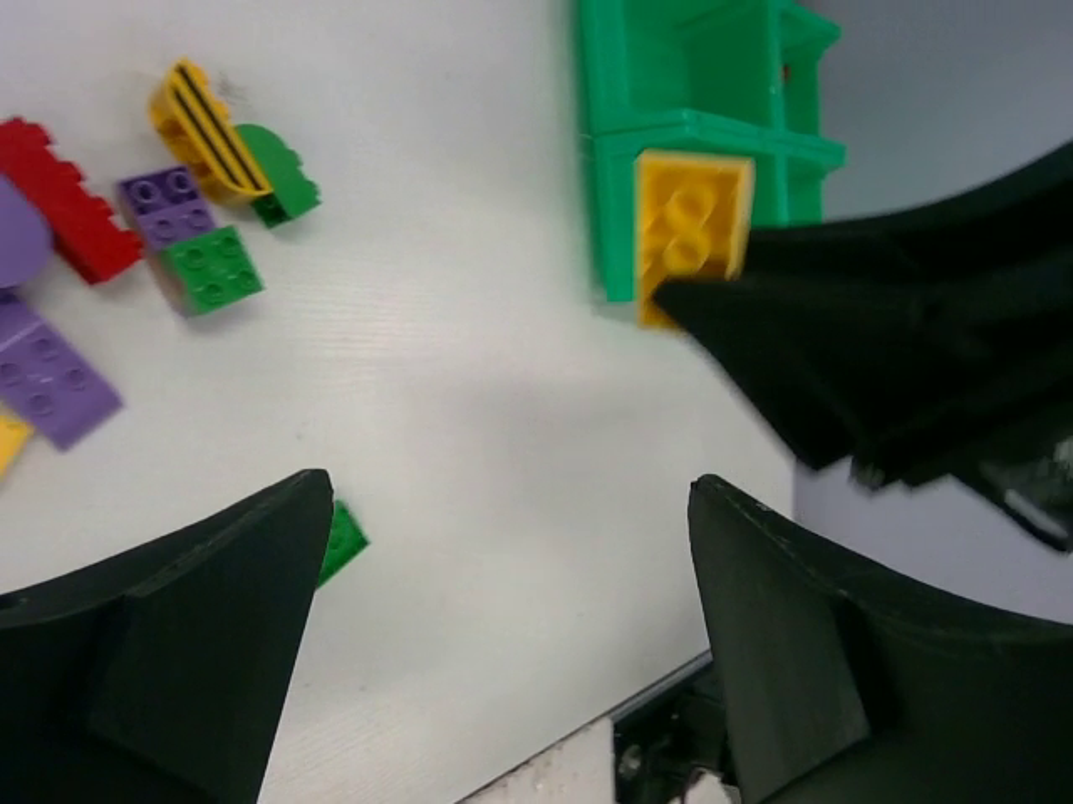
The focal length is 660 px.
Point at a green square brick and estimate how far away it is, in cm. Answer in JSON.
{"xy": [213, 268], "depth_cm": 28.2}
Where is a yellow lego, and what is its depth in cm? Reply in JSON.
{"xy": [694, 196], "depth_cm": 19.1}
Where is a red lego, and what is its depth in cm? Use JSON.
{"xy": [98, 250], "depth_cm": 25.8}
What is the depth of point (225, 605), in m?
0.099
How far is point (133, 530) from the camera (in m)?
0.298
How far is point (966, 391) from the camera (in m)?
0.174
